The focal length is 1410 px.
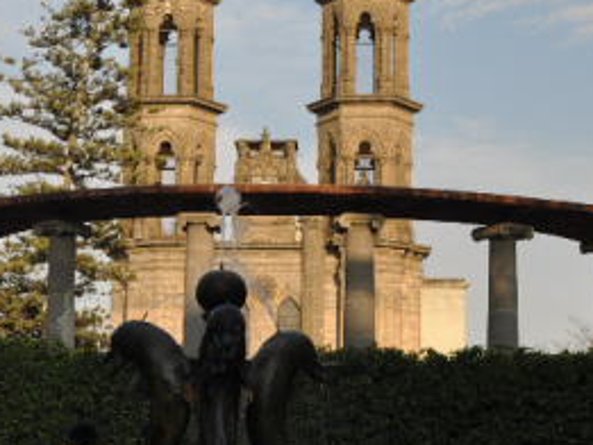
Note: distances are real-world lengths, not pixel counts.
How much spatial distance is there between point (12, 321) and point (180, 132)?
2044cm

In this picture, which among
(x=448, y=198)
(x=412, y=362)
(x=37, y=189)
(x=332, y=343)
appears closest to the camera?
(x=412, y=362)

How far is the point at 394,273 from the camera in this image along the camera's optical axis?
2396 inches

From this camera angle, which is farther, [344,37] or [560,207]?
[344,37]

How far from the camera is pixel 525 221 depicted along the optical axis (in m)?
32.8

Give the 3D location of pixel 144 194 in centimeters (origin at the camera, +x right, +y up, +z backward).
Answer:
(-333, 62, -3068)

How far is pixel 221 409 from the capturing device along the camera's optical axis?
1103 cm

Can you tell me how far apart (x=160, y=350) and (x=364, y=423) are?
10331mm

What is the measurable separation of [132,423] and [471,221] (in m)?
13.6

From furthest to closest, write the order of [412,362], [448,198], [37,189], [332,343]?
[332,343], [37,189], [448,198], [412,362]

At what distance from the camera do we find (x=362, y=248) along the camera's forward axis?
3274 cm

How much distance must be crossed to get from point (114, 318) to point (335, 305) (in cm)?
998

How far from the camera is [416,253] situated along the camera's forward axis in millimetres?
61962

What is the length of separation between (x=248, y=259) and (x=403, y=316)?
7151 millimetres

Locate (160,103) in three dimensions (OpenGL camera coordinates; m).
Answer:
(-5.83, 5.11, -60.09)

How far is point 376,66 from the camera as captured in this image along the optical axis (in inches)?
2471

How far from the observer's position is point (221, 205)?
30.0m

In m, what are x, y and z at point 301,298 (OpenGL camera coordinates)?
(0.19, -3.30, -61.23)

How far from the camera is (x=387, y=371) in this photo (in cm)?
2111

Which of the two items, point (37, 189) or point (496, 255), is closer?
point (496, 255)

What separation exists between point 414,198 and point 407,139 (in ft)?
103

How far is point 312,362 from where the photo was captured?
39.1 feet
